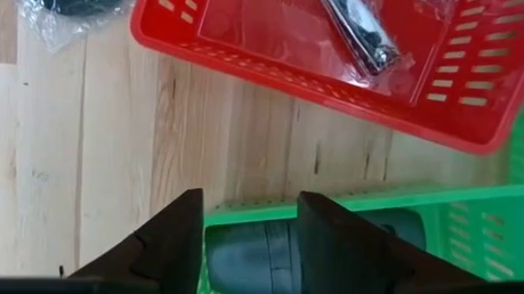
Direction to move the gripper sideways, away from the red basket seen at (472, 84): left.
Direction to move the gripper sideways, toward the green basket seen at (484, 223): right.
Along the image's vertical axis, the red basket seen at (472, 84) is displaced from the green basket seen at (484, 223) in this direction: up.
